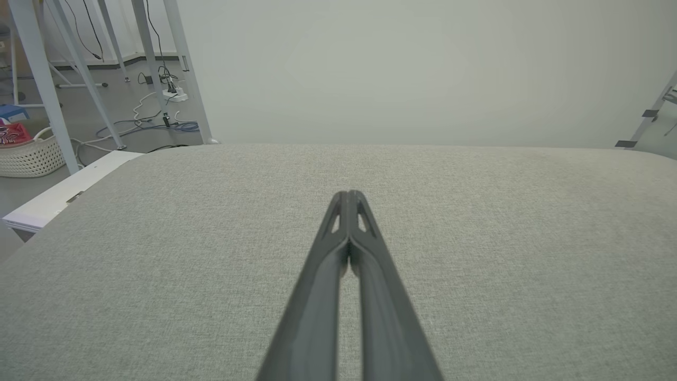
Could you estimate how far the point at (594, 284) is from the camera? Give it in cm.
22.6 cm

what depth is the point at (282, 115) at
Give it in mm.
674 mm

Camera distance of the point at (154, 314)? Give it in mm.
202 mm

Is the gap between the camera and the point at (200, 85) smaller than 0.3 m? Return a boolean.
False

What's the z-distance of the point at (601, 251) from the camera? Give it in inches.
10.0 in

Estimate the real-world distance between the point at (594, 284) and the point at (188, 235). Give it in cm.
39.6 cm

